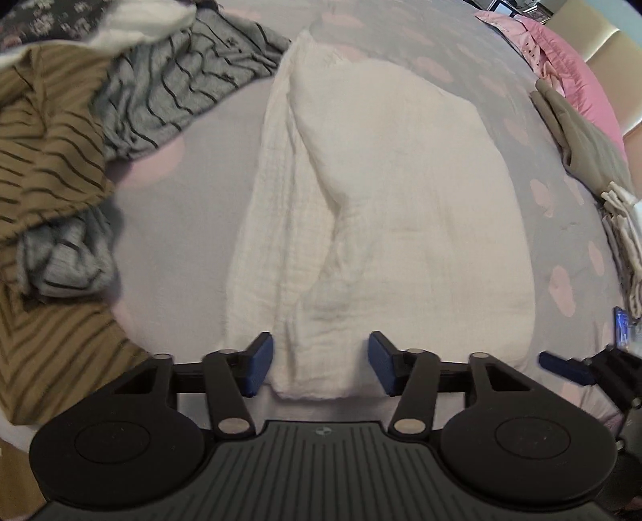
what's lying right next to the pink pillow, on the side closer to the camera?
a folded olive-grey cloth

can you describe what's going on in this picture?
a black gripper with blue-tipped fingers is held over a bed, facing a folded white cloth. striped clothes are piled on the left, and a pink pillow and more folded fabric sit on the right. the sheet underneath is grey with pale pink spots.

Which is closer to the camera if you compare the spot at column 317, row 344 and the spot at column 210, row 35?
That would be the spot at column 317, row 344.

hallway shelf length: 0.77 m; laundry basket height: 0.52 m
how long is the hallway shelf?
0.77 m

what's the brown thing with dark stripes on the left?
it looks like a striped piece of clothing, lying crumpled on the bed.

